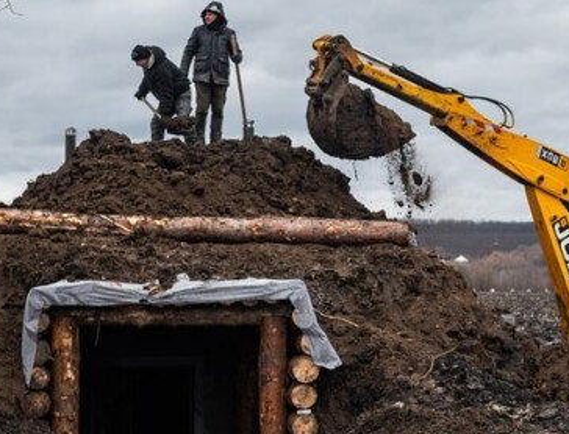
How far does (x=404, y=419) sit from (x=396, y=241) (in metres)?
3.42

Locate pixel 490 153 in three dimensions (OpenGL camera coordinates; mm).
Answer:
(2320, 716, -15921)

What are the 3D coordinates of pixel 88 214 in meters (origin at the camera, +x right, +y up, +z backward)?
(-2.08, 0.02, -15.11)

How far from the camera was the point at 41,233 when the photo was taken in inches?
579

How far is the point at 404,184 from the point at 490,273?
55.1 m

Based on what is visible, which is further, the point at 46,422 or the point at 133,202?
the point at 133,202

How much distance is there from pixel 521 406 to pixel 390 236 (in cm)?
295

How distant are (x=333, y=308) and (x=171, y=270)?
1.71 metres

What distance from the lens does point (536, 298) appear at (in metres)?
46.5

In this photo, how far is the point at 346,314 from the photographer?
14431mm

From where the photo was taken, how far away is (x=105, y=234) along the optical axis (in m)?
14.9

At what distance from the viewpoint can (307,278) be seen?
14522mm

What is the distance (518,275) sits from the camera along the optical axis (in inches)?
2764

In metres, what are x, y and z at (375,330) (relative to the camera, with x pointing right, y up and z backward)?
(0.93, -1.15, -14.29)

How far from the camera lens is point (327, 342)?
44.9 ft

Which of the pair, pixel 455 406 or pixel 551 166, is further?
pixel 551 166

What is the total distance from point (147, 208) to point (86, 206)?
68 centimetres

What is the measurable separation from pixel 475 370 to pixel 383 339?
3.18 feet

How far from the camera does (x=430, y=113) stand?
15792 millimetres

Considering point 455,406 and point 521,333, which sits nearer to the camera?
point 455,406

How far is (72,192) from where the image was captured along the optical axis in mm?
16118
